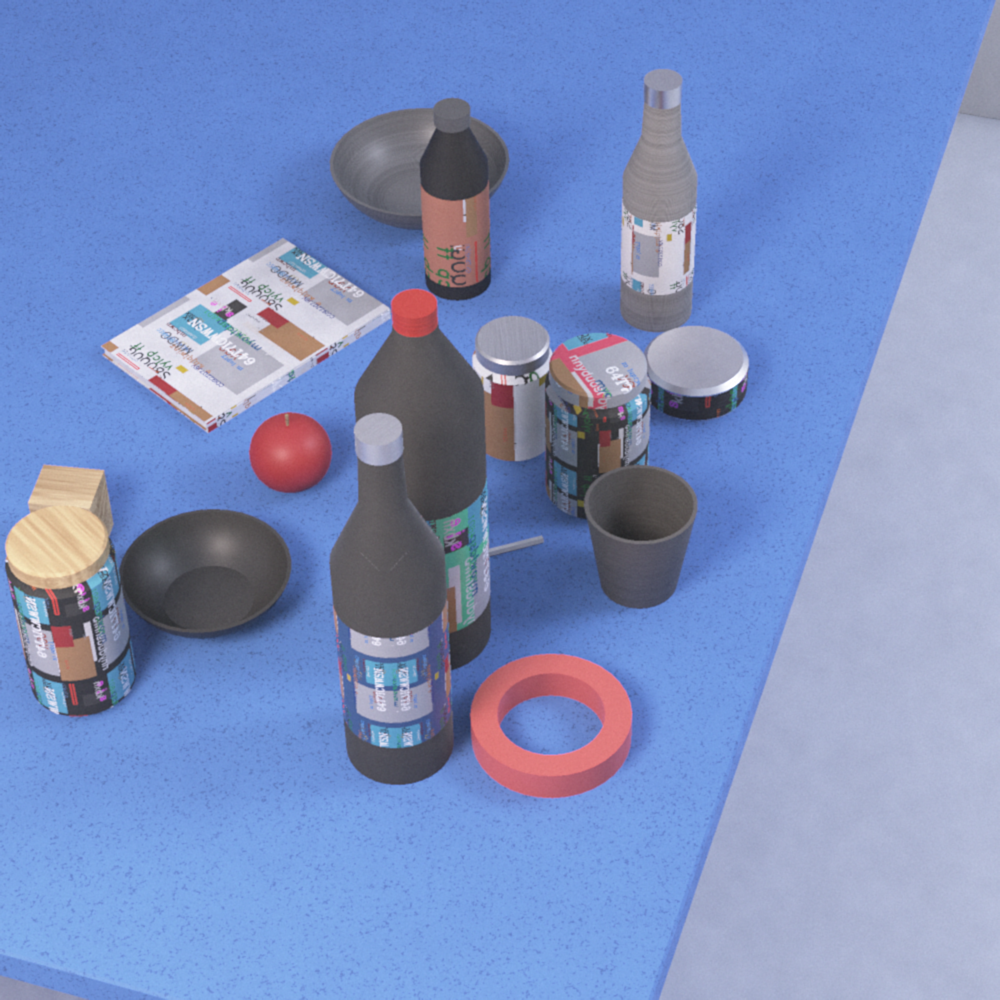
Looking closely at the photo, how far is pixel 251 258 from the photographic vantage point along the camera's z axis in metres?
2.176

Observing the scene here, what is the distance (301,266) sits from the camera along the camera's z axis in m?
2.167

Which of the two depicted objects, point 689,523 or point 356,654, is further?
point 689,523

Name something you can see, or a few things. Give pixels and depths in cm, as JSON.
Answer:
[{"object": "jar", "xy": [70, 610], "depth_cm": 173.7}, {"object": "book", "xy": [245, 334], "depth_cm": 210.4}]

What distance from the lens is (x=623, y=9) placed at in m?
2.458

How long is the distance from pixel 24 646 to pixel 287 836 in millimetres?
232

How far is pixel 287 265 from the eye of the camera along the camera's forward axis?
85.35 inches

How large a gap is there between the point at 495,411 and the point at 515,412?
16mm

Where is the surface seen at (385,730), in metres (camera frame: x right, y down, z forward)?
(-0.078, 0.157, 1.729)

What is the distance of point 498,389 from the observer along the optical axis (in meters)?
1.945

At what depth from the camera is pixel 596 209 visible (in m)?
2.233

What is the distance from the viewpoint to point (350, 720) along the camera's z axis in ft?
5.727

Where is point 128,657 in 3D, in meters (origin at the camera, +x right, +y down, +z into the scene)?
(-0.265, 0.112, 1.813)

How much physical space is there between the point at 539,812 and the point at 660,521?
26.6 centimetres

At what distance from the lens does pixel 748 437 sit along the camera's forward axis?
2.018 meters

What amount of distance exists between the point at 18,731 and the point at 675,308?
0.652 m

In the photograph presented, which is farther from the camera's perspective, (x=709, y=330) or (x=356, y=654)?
(x=709, y=330)
